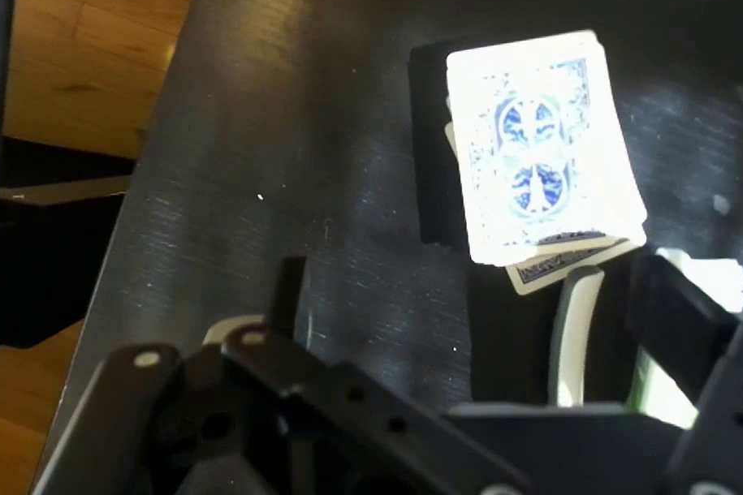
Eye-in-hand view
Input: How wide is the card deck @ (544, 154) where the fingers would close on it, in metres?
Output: around 0.077 metres
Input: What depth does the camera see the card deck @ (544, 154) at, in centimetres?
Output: around 27.1 centimetres
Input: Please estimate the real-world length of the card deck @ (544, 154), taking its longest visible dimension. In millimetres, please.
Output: around 112 millimetres
